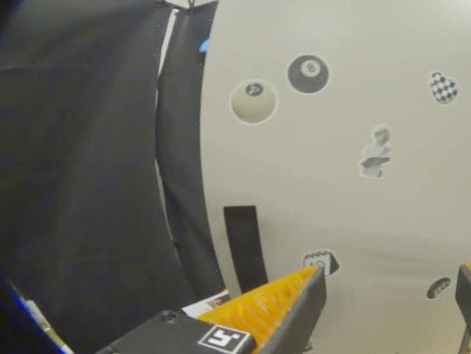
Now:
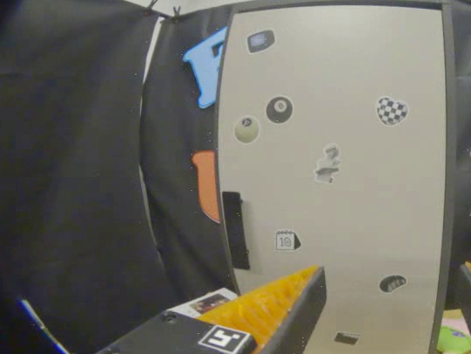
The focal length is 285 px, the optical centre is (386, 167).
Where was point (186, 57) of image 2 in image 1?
[202, 48]
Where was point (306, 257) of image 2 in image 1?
[341, 251]
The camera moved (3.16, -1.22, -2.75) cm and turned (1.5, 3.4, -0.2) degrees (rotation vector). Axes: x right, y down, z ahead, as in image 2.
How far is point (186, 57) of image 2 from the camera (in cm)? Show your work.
Match in image 1: (202, 48)
Lens distortion: too large to triangulate
Depth by eye ≈ 81.5 cm
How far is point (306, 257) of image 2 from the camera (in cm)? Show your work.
Match in image 1: (341, 251)
Lens distortion: too large to triangulate
Depth by eye ≈ 36.1 cm
